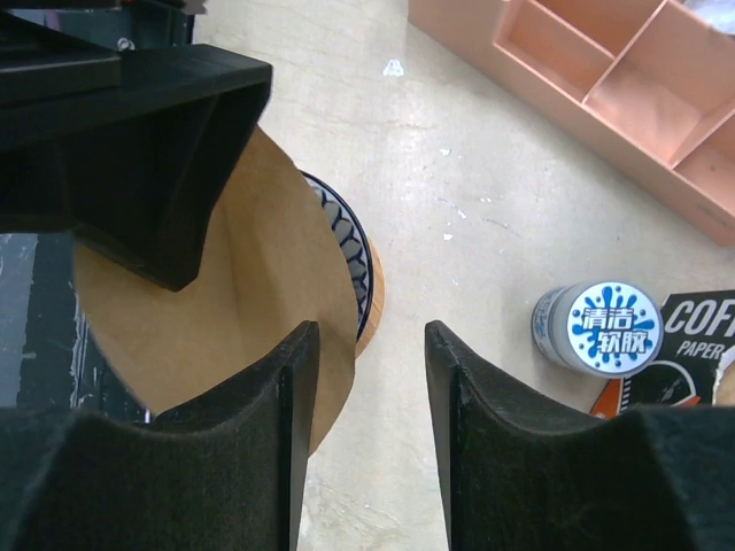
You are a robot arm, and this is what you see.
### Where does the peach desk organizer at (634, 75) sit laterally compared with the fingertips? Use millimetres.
right 201 millimetres

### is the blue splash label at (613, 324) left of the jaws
no

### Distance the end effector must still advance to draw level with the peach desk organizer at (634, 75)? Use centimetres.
around 25.6 centimetres

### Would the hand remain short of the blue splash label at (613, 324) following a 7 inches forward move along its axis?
no

